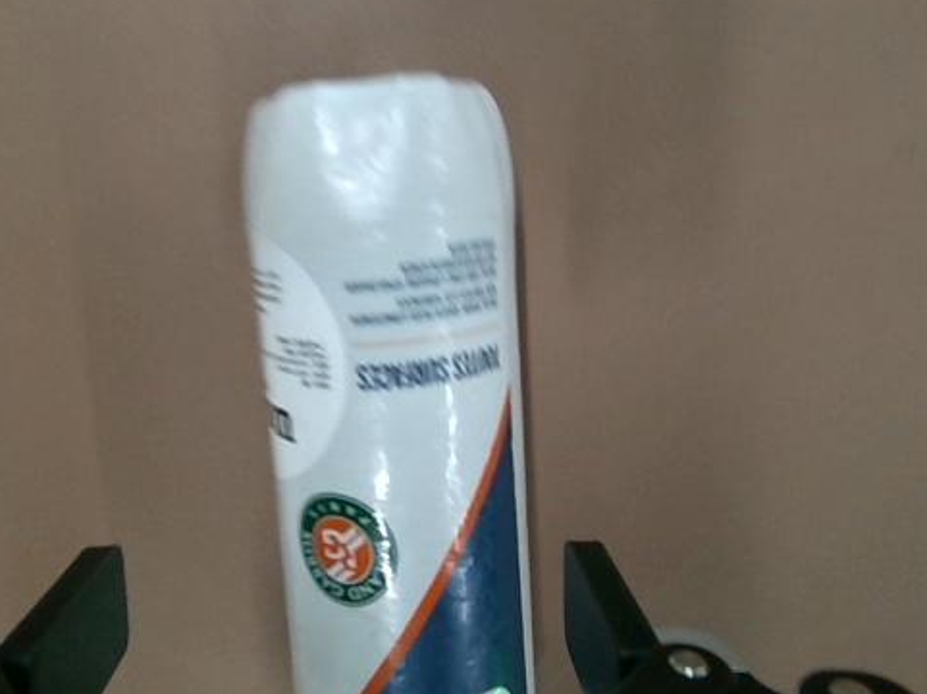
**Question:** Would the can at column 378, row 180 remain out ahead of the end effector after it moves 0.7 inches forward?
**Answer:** yep

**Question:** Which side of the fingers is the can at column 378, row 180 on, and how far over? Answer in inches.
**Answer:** right by 0.3

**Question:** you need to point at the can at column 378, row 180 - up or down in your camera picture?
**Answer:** up

